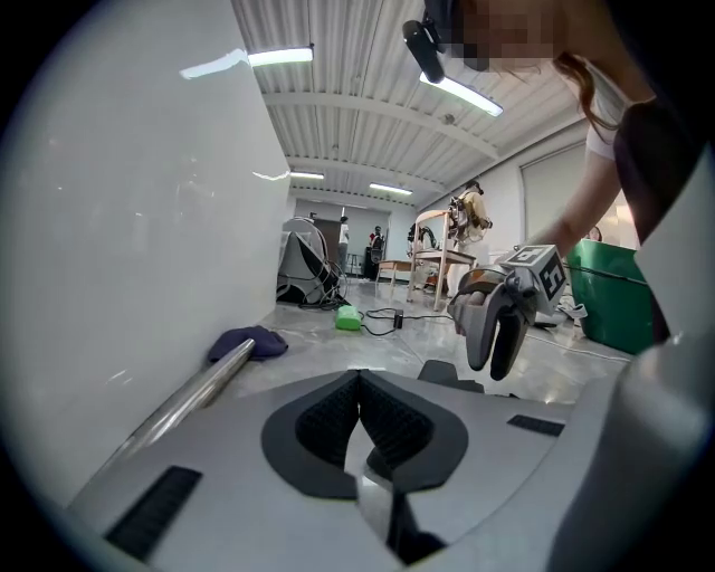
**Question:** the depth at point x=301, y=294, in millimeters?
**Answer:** 803

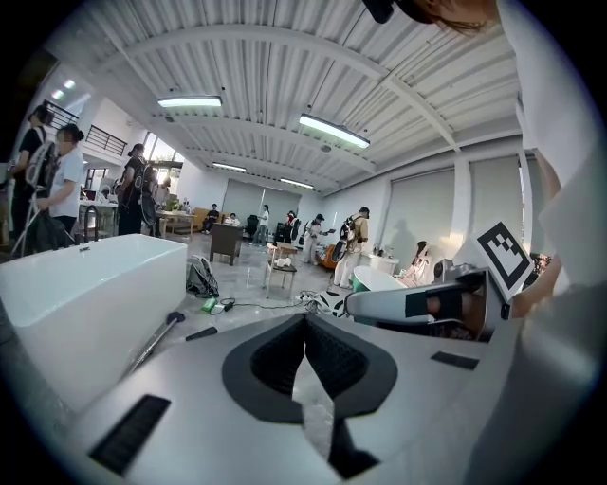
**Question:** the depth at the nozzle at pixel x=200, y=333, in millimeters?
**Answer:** 862

